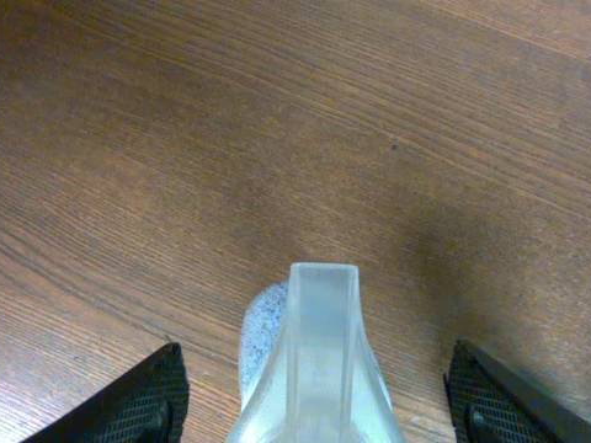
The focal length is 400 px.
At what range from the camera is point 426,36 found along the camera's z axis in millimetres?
271

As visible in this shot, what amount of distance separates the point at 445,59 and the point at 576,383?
0.714 ft

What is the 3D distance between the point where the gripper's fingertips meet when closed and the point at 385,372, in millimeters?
150

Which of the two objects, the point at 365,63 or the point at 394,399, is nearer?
the point at 394,399

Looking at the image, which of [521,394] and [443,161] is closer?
[521,394]

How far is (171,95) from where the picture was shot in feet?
0.901

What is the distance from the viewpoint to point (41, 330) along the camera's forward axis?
0.247m

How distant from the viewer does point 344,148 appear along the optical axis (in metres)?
0.257

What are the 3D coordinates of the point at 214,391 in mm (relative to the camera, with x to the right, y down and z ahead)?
(-46, 98, 232)

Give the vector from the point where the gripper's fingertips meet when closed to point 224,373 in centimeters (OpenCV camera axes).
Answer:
(-4.6, 5.4, 13.9)

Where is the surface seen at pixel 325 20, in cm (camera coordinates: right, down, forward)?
(2.1, -14.1, 27.9)

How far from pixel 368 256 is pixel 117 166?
0.171m

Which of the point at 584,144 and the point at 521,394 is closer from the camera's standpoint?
the point at 521,394

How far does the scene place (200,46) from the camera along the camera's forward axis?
0.922ft

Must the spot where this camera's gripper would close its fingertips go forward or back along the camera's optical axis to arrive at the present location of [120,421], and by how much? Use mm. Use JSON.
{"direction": "back", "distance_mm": 28}

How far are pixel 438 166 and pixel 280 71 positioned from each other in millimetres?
124

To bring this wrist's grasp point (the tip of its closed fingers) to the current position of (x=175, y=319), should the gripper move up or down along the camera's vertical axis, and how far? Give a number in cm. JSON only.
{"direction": "down", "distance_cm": 2.4}

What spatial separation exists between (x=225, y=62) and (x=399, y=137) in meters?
0.129

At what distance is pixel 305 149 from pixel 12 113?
0.200 m

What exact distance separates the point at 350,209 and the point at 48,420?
0.214 metres

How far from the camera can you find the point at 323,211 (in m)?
0.250

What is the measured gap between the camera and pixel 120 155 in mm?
268

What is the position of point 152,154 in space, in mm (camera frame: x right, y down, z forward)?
(-93, -44, 266)

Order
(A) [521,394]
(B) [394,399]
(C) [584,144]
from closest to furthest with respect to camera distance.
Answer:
(A) [521,394]
(B) [394,399]
(C) [584,144]

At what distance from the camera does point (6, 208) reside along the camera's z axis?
266 millimetres

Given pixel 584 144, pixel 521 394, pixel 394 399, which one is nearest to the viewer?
pixel 521 394

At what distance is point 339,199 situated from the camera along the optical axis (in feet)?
0.822
